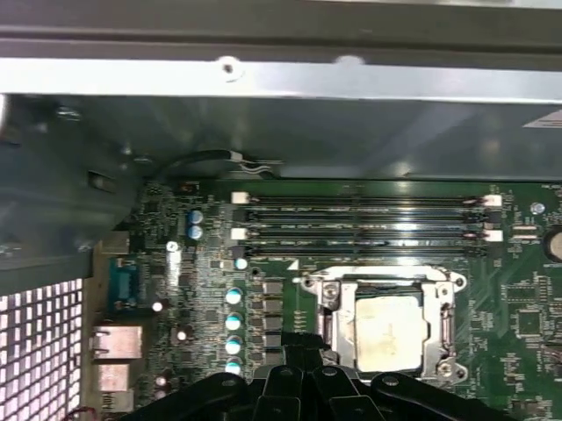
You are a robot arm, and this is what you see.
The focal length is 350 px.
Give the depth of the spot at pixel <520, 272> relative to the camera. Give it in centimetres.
22.0 centimetres
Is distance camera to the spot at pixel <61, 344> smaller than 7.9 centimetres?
no
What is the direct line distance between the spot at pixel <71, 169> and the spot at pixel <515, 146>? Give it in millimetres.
170 millimetres
